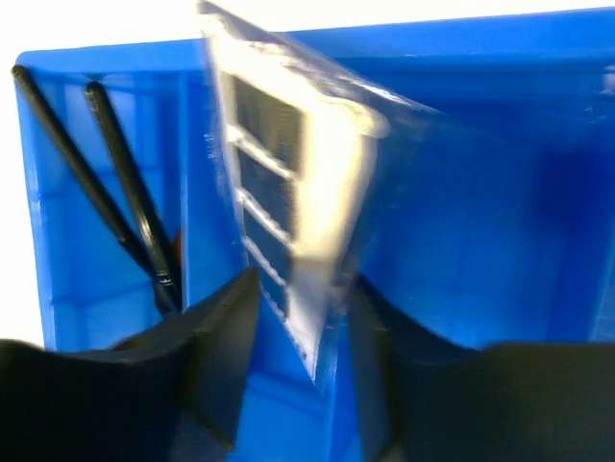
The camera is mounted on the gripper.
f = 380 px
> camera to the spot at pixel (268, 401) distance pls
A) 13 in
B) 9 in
B
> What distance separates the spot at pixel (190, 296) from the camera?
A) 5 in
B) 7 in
B
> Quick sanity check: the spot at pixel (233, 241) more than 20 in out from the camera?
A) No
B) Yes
A
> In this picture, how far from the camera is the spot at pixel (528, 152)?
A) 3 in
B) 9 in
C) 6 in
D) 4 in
C
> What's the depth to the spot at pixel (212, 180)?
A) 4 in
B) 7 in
B
